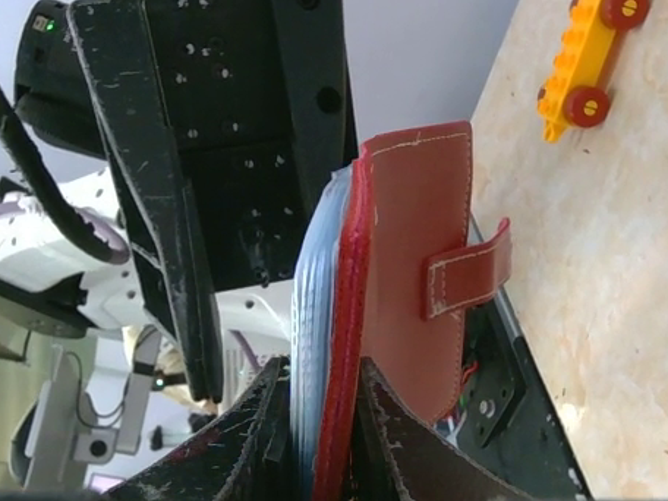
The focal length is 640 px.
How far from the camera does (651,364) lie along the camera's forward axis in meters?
0.328

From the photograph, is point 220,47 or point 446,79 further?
point 446,79

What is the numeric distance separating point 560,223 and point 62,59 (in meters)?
0.340

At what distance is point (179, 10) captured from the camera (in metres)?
0.193

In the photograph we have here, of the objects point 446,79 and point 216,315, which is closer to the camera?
point 216,315

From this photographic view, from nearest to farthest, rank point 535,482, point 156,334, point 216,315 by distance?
point 216,315
point 535,482
point 156,334

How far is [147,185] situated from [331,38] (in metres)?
0.070

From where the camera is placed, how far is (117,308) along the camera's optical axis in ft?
1.720

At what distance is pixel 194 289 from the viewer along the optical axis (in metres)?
0.164

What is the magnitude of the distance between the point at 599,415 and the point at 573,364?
0.148 ft

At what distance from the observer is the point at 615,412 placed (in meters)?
0.344

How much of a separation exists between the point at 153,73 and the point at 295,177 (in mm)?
54

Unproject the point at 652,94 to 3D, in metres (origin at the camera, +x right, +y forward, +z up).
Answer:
(0.192, 0.383, 0.094)

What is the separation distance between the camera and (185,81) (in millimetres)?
198

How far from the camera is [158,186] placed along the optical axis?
17.9 centimetres

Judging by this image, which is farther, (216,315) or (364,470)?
(216,315)

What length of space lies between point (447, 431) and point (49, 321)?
34.5 centimetres

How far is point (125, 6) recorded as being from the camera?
187mm

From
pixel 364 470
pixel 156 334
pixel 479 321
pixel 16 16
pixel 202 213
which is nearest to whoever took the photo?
pixel 364 470

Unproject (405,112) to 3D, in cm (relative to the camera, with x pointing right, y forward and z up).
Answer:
(8.3, 74.8, 16.1)

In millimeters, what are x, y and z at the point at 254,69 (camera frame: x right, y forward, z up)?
(-25, 200, 56)

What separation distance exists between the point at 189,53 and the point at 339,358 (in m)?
0.130

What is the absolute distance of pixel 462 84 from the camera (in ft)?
2.401
